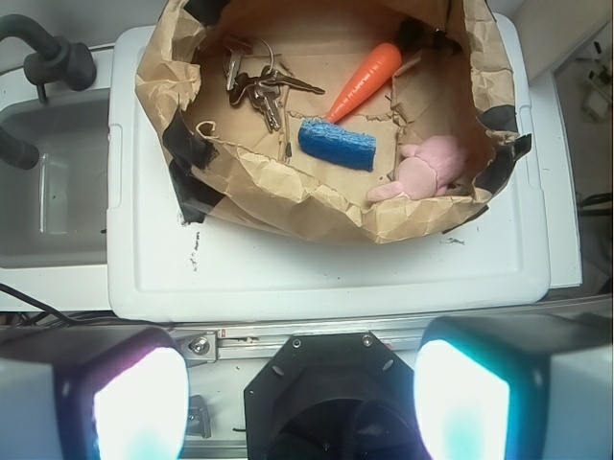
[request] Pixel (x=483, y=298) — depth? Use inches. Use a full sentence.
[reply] The camera sees pixel (x=483, y=298) at a depth of 11.6 inches.
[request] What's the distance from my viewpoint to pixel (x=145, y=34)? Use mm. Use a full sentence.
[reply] The distance between the lens and pixel (x=145, y=34) is 317 millimeters.
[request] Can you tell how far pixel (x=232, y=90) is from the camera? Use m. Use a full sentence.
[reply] Relative to the camera, pixel (x=232, y=90) sits at a depth of 0.304 meters.
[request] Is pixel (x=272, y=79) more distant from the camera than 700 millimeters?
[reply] no
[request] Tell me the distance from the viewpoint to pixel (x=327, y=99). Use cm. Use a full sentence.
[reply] Along the camera's viewing axis, pixel (x=327, y=99) is 30.7 centimeters out.
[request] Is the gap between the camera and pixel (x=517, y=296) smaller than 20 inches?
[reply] yes
